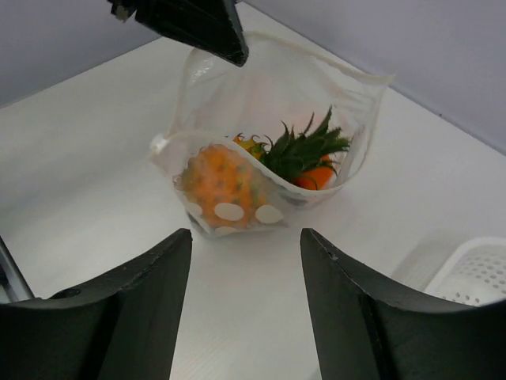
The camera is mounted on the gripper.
Q: If you want to line up with the white basket seen at <471, 277>, is it a left or a right move? Tell me briefly.
A: Going by the photo, right.
Q: Where along the depth axis is the white basket seen at <471, 277>, counting from the camera? Tell me briefly.
A: Close to 40.2 centimetres.
